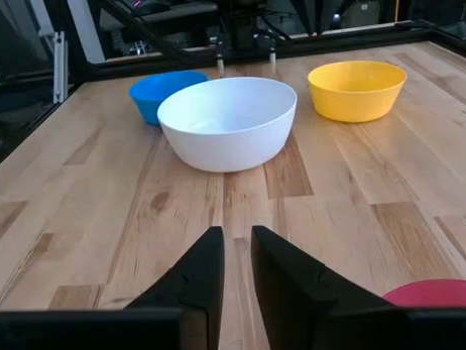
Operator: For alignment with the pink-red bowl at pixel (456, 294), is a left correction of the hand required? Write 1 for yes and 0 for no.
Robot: 0
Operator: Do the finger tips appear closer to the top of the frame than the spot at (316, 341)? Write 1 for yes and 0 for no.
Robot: 1.
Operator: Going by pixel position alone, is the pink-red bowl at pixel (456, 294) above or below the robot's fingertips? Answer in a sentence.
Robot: In the shot, the pink-red bowl at pixel (456, 294) is below the robot's fingertips.
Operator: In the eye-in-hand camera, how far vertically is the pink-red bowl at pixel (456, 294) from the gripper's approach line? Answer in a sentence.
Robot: On the wrist cam picture, the pink-red bowl at pixel (456, 294) is away from where the fingers aim, vertically, by 5.8 cm down.
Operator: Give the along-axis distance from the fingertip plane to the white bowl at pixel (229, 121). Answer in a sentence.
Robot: The axial distance from the jaws to the white bowl at pixel (229, 121) is 33.9 cm.
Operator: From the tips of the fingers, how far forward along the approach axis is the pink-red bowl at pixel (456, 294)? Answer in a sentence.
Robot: To be level with the pink-red bowl at pixel (456, 294), the gripper must still advance 4.2 cm.
